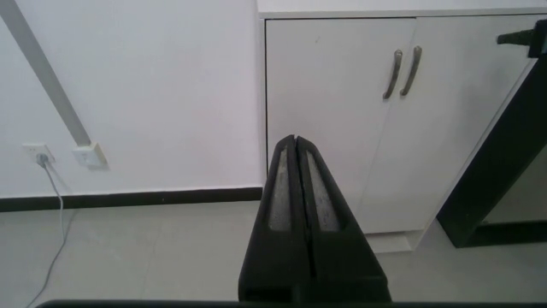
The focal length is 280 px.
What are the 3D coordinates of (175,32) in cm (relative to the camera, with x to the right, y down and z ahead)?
(-25.3, -32.5, 73.0)

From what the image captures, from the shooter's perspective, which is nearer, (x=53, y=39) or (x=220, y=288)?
(x=53, y=39)

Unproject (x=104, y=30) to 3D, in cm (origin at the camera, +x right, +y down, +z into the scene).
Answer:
(-42.9, -32.3, 71.5)

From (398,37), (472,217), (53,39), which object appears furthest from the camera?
(472,217)

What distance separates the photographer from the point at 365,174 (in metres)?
0.71

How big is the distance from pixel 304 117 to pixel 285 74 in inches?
4.15

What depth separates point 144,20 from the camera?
0.71 meters

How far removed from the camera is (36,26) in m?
0.70

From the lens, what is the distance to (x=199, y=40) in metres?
0.75

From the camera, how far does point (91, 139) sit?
3.023 ft

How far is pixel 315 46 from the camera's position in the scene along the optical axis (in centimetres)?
48.1

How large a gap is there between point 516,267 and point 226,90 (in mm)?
1160

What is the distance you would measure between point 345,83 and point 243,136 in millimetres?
491

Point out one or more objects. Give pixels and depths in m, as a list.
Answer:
- floor (154, 248): 1.006 m

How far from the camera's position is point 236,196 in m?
1.13

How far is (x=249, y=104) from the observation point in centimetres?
87.8

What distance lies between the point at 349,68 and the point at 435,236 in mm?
846

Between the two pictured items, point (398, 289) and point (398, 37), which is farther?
point (398, 289)
